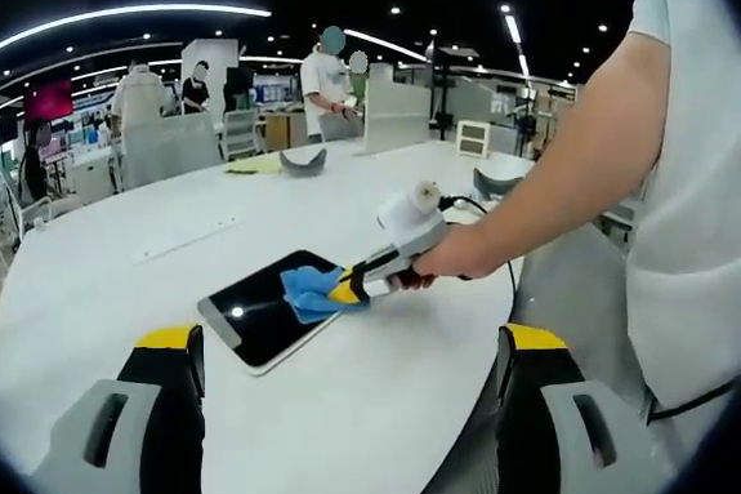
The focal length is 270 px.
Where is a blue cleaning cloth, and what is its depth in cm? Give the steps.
Location: (307, 286)
Endpoints: (319, 271), (331, 315)
Apparent size = √((331 - 319)² + (315 - 271)²) = 46 px
True size ≈ 6.5 cm
Depth = focal length × true size / apparent size = 270 × 6.5 / 46 = 38.2 cm
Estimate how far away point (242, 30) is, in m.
4.546
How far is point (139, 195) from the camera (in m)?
0.792
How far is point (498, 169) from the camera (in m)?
1.174
